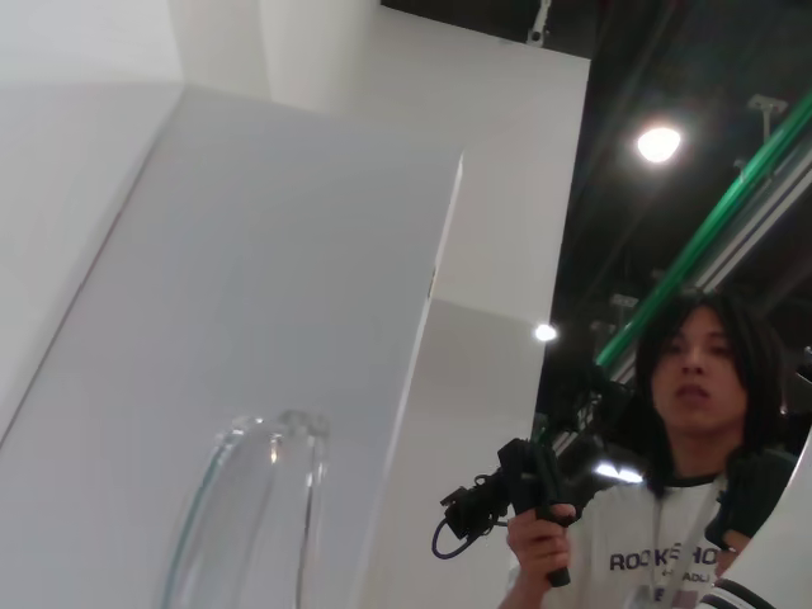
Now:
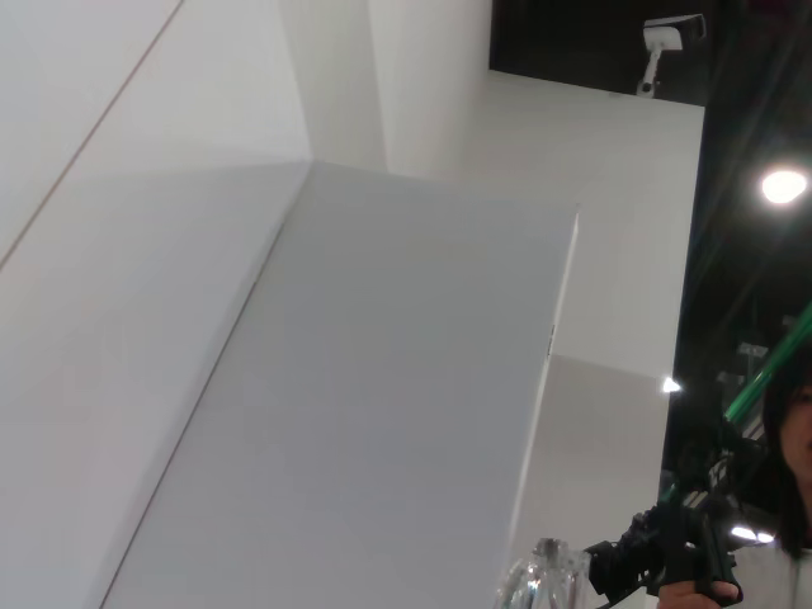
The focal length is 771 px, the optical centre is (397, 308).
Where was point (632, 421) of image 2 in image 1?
[509, 365]
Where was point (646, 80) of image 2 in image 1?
[536, 29]
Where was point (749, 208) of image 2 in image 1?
[626, 165]
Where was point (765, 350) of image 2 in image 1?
[636, 301]
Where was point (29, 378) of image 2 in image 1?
out of view
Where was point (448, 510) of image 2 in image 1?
[321, 450]
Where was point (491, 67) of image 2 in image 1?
[382, 3]
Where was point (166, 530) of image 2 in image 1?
[15, 474]
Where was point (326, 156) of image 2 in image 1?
[202, 80]
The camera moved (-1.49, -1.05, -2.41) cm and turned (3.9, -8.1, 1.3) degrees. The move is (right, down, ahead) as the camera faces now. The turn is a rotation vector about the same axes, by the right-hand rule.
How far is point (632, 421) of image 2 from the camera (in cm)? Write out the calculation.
In image 1: (509, 365)
Lens distortion: small
With the camera's turn undone = (509, 365) rotated by (-3.9, 8.1, -1.3) degrees = (627, 417)
Shift in x = 627 − 632 = -5 px, too small to triangulate
Estimated depth ≈ 180.0 cm
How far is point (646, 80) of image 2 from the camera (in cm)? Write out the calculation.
In image 1: (536, 29)
Lens distortion: small
With the camera's turn undone = (536, 29) rotated by (-3.9, 8.1, -1.3) degrees = (642, 74)
Shift in y = 74 − 80 = -6 px, too small to triangulate
Estimated depth ≈ 235.3 cm
